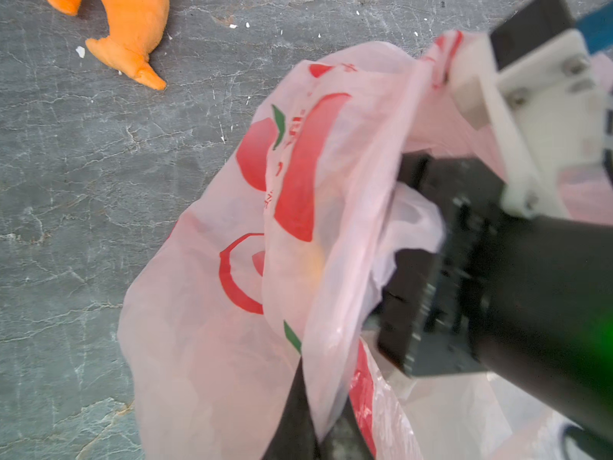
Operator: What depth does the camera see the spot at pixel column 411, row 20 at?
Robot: The camera is 28.8cm from the spot at pixel column 411, row 20.
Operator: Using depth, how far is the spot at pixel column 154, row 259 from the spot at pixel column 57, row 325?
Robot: Somewhere around 7.2cm.
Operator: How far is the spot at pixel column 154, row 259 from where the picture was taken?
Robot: Roughly 20.9cm from the viewpoint.
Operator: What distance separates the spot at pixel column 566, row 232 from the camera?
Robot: Depth: 7.2cm.
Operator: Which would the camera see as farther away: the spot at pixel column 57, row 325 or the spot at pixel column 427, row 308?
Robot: My answer is the spot at pixel column 57, row 325.
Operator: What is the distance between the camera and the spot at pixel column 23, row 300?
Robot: I'd say 19.2cm.
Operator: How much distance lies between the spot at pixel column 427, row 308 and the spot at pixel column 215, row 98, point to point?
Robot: Straight line: 24.0cm.
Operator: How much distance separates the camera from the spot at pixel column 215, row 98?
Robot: Its depth is about 23.5cm.
